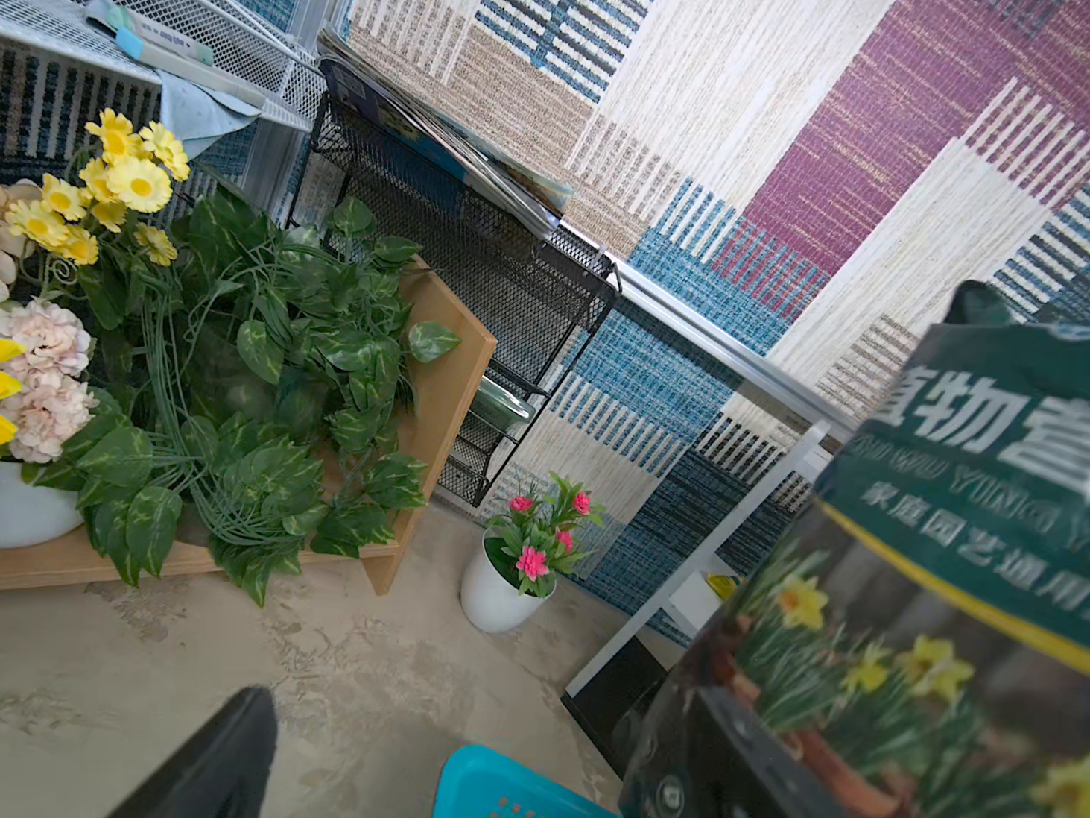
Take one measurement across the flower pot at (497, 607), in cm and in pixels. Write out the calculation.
Real size ≈ 8.6 cm
Edge pixels: (466, 566), (522, 623)
Size in pixels = √((522 − 466)² + (623 − 566)²) = 80 px
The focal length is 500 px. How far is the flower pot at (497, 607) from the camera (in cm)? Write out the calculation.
Depth = focal length × real size ÷ size in pixels = 500 × 8.6 ÷ 80 = 53.8 cm
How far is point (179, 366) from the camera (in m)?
0.324
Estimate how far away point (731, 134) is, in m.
0.549
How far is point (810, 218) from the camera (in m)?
0.563
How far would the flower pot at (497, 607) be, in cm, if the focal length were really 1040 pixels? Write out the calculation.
Depth = focal length × real size ÷ size in pixels = 1040 × 8.6 ÷ 80 = 111.8 cm
